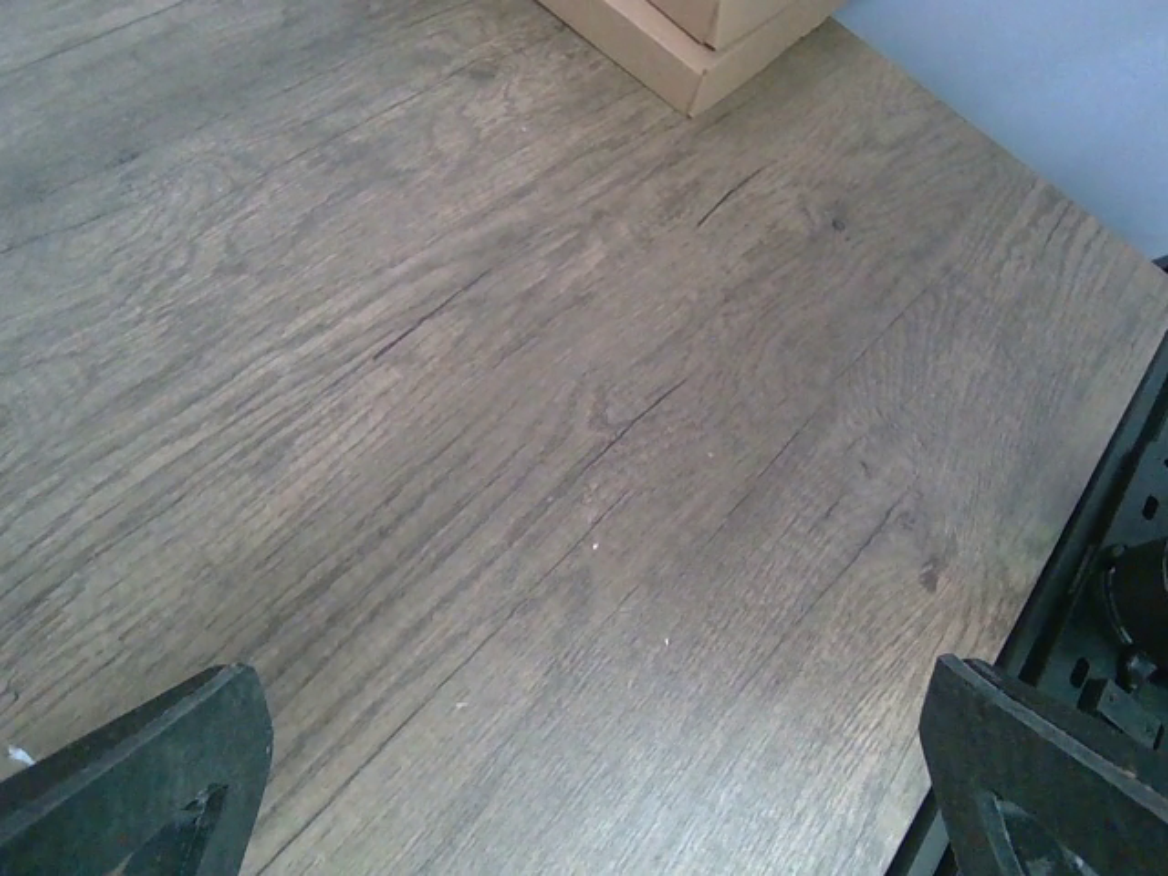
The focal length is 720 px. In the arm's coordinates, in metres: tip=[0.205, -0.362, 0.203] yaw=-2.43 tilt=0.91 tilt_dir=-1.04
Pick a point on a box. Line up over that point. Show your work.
Box: at (690, 73)
Where the gripper would land: (480, 763)
Error right in the picture ≈ 0.093 m
Error up in the picture ≈ 0.358 m
Picture right, in the arm's axes = (cos(yaw), sin(yaw)) = (cos(-2.43), sin(-2.43)) = (-0.757, -0.653)
Picture up, in the arm's axes = (-sin(yaw), cos(yaw)) = (0.653, -0.757)
Move = error right * picture right + error up * picture up = 0.093 * (-0.757, -0.653) + 0.358 * (0.653, -0.757) = (0.163, -0.332) m
Target = tip + move = (0.205, -0.362) + (0.163, -0.332) = (0.368, -0.694) m
Length of the move = sqrt(0.163^2 + (-0.332)^2) = 0.370 m
Lined up already (within 0.02 m)? 0.370 >= 0.02, so no
